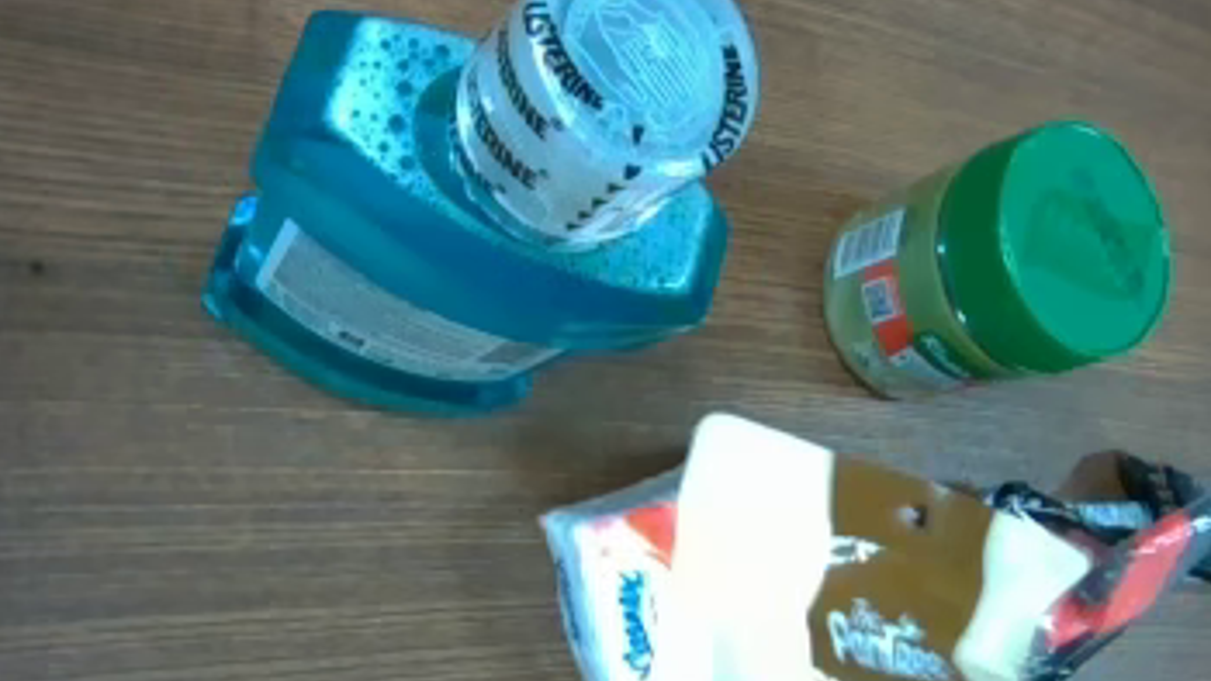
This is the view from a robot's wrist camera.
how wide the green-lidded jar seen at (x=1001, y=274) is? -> About 6.0 cm.
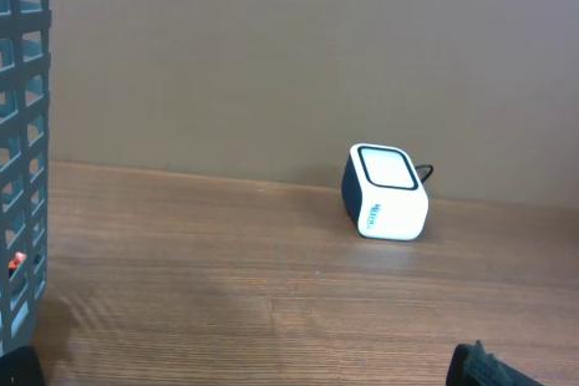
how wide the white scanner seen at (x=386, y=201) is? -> About 11.6 cm.
